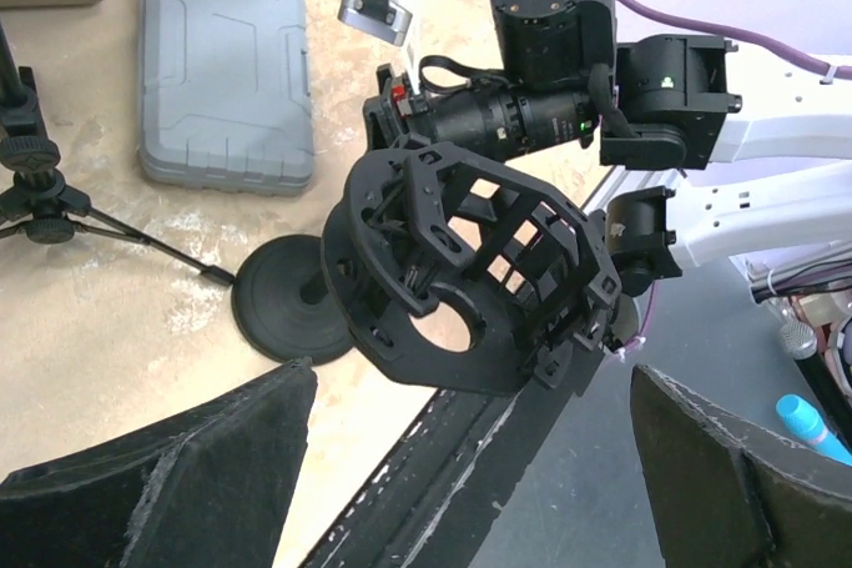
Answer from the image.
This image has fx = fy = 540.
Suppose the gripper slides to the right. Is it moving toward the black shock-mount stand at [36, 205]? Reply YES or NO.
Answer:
NO
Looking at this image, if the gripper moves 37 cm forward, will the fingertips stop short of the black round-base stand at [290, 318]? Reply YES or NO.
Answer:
NO
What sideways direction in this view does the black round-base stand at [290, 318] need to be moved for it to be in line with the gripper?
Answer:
right
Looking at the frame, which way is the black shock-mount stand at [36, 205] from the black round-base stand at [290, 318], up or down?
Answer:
up
